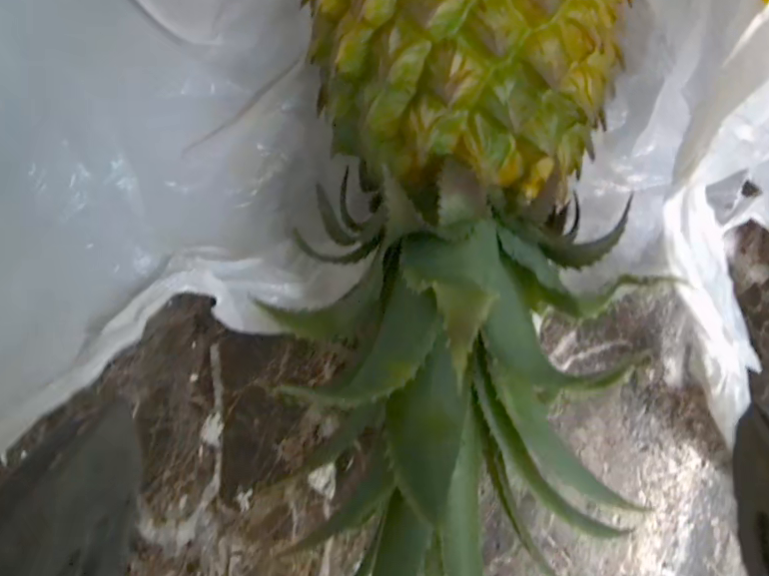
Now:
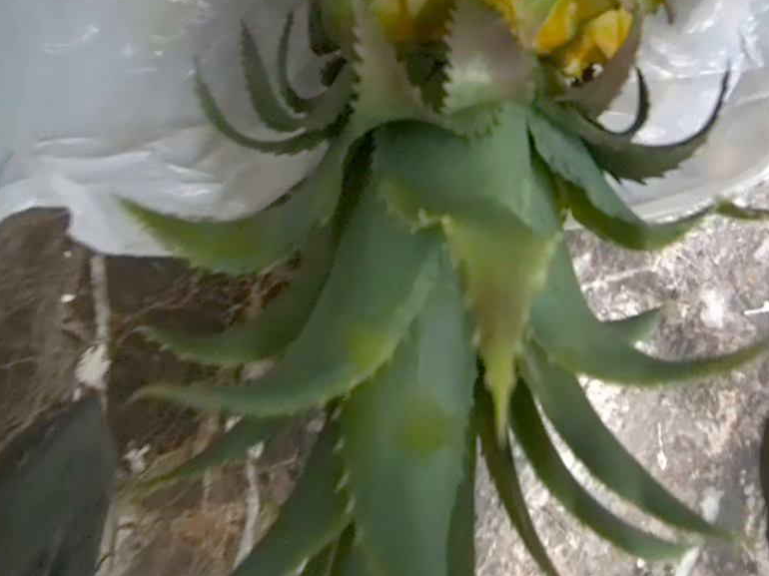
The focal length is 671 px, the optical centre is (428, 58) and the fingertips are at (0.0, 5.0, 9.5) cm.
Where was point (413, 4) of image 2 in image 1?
[421, 161]
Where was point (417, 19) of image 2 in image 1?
[423, 170]
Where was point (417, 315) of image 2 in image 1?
[429, 353]
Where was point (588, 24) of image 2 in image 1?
[532, 166]
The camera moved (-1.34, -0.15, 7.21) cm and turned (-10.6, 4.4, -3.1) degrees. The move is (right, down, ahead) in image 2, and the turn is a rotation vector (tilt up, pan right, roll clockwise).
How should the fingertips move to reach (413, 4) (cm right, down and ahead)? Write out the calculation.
Match in image 1: (421, 161)
Lens distortion: small
Without the rotation = (421, 161) rotated by (10.6, -4.4, 3.1) degrees = (367, 34)
Shift in x = 367 − 413 = -46 px
Pixels from centre = 367 − 428 = -61 px
Depth = (focal length × move right − pixels from centre × move ahead) / shift = (671 × (-1.34) − (-61) × 7.21) / (-46) = (-899.14 − (-439.81)) / (-46) = -459.33 / (-46) = 10.0 cm
Right of the camera = (x − centre x) × depth / focal length = (413 − 428) × 10.0 / 671 = -0.2 cm
Down from the camera = (y − centre y) × depth / focal length = (4 − 58) × 10.0 / 671 = -0.8 cm
From the fingertips = (right, down, depth) − fingertips = (-0.2, -0.8, 10.0) − (0.0, 5.0, 9.5) = (-0.2, -5.8, 0.5) cm
Would closing now pinch that exact spot? no
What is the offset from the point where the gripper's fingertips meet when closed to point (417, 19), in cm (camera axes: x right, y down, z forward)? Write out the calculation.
Match in image 1: (423, 170)
Lens distortion: small
Without the rotation = (423, 170) rotated by (10.6, -4.4, 3.1) degrees = (369, 43)
Shift in x = 369 − 417 = -48 px
Pixels from centre = 369 − 428 = -59 px
Depth = (focal length × move right − pixels from centre × move ahead) / shift = (671 × (-1.34) − (-59) × 7.21) / (-48) = (-899.14 − (-425.39)) / (-48) = -473.75 / (-48) = 9.9 cm
Right of the camera = (x − centre x) × depth / focal length = (417 − 428) × 9.9 / 671 = -0.2 cm
Down from the camera = (y − centre y) × depth / focal length = (19 − 58) × 9.9 / 671 = -0.6 cm
From the fingertips = (right, down, depth) − fingertips = (-0.2, -0.6, 9.9) − (0.0, 5.0, 9.5) = (-0.2, -5.6, 0.4) cm
Would closing now pinch that exact spot? no
